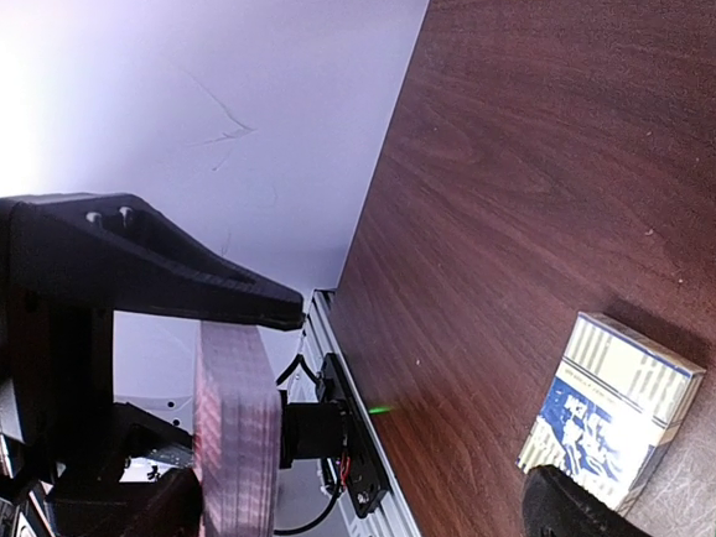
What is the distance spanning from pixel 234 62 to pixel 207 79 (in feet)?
0.118

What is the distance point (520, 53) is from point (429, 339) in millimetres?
228

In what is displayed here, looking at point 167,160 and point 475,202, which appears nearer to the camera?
point 475,202

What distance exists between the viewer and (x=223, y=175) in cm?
47.7

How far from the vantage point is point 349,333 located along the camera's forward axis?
0.477 m

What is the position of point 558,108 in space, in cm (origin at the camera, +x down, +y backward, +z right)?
(-9.8, -22.3, 12.1)

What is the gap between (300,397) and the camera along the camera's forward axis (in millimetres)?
589

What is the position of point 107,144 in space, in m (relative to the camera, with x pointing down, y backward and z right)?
(-0.146, -0.417, -0.293)

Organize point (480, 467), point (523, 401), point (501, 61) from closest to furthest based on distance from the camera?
point (523, 401)
point (480, 467)
point (501, 61)

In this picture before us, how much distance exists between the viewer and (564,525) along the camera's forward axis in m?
0.070

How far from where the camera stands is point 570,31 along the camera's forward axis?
212 mm

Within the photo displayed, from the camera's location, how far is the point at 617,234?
0.598 feet

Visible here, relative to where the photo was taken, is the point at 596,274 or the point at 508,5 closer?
the point at 596,274

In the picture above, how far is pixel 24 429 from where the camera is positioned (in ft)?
0.284

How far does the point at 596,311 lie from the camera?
0.625 feet

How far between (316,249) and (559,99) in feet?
1.273

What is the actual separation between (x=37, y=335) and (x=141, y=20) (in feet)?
1.370

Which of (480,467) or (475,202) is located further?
(475,202)

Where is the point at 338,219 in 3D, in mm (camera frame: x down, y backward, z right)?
(-63, -540, -25)

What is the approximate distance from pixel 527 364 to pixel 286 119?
0.369 meters

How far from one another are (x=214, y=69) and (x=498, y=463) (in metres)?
0.459

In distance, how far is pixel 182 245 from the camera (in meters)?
0.130

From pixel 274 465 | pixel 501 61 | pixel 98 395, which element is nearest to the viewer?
pixel 274 465
